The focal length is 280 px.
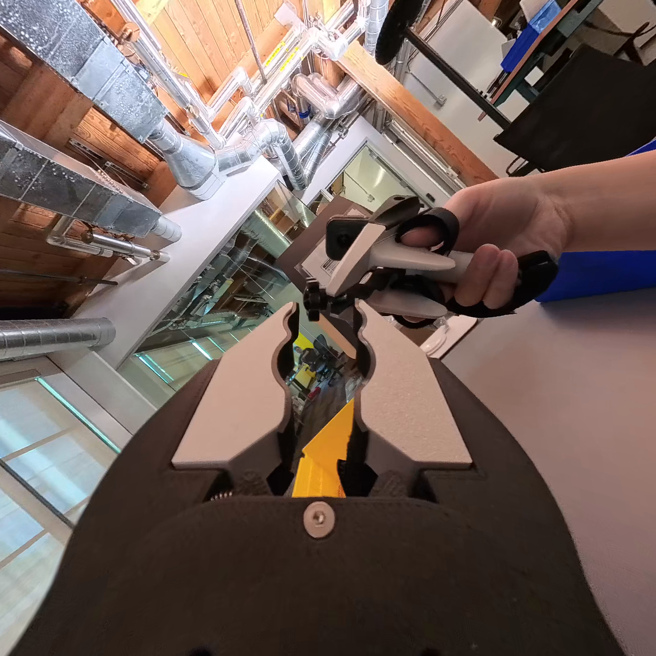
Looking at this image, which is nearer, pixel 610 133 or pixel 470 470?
pixel 470 470

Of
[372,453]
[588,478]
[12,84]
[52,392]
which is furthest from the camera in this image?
[52,392]

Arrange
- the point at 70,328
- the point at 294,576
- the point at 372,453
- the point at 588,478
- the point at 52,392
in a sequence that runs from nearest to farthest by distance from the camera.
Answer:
the point at 294,576, the point at 372,453, the point at 588,478, the point at 70,328, the point at 52,392

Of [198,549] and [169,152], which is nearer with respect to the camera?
[198,549]

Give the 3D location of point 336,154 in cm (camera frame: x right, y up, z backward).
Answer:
(11.9, 257.5, -407.9)

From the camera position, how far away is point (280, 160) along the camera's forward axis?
10.179 ft

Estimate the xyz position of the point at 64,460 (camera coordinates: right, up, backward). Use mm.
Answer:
(-2412, -1207, -2515)

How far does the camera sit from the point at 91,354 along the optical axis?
304.2 cm

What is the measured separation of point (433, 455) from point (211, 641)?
0.166ft

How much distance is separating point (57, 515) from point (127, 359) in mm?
1659

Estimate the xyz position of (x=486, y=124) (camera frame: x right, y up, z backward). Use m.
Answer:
(2.538, 3.248, -4.402)

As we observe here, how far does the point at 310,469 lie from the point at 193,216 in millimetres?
3193

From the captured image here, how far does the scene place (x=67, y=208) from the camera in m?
1.820

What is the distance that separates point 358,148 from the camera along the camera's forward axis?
4071 millimetres

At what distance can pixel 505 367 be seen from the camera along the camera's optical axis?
440 mm

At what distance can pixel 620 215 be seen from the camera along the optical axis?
184 millimetres

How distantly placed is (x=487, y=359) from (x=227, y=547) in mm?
543

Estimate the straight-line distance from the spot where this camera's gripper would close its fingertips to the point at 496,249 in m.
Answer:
0.117

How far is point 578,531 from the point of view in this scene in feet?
0.712

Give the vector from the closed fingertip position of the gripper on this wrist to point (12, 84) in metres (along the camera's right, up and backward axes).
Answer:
(-1.998, 1.529, -1.593)

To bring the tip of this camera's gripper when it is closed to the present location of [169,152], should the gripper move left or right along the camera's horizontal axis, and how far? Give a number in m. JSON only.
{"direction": "left", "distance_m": 1.311}

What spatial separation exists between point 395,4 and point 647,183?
86.43 inches

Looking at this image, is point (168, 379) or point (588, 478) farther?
point (168, 379)

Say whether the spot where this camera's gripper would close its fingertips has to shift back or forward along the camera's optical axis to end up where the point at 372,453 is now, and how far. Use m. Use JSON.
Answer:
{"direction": "back", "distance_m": 0.082}

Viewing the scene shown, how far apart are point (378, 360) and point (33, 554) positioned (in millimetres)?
3212

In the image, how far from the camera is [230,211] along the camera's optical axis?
9.680ft

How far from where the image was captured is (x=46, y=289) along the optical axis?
2984mm
